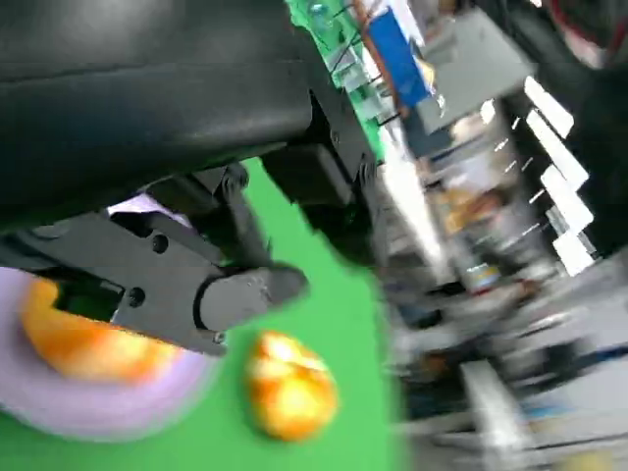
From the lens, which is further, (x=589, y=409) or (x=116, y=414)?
(x=589, y=409)

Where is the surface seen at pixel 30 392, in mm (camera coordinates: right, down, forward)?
(-159, 86, 211)

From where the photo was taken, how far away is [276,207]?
579 millimetres

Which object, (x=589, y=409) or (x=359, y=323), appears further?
(x=589, y=409)

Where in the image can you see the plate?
(97, 412)

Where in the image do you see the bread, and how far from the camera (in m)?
(83, 339), 0.218 m

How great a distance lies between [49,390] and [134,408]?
53mm

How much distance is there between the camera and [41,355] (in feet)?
0.730

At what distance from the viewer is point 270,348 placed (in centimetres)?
38.8

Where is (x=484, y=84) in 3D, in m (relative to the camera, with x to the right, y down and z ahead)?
(0.542, -0.502, 1.260)

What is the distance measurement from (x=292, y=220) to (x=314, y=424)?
31.5cm

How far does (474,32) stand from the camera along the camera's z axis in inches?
56.33

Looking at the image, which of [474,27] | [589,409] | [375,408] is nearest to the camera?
[375,408]

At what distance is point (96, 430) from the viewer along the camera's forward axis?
0.217 meters

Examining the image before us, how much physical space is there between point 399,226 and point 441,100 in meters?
0.462

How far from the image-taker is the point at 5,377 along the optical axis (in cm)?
20.4

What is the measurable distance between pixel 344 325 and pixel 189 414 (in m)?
0.359

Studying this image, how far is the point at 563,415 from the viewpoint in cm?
264.5

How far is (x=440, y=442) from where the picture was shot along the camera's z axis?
107.59 inches
